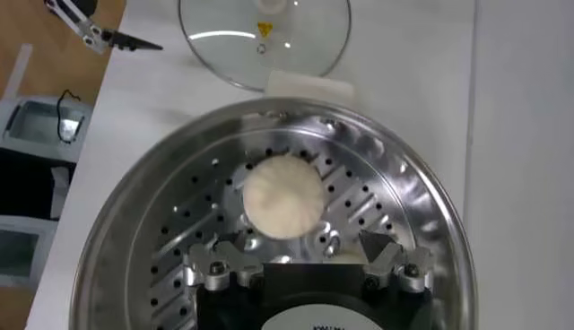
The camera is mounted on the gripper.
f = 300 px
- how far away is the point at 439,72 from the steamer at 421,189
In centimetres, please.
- I get 36.4 cm.
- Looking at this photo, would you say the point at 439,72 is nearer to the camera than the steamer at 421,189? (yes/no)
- no
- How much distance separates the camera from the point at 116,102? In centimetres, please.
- I'd say 44.4 cm.
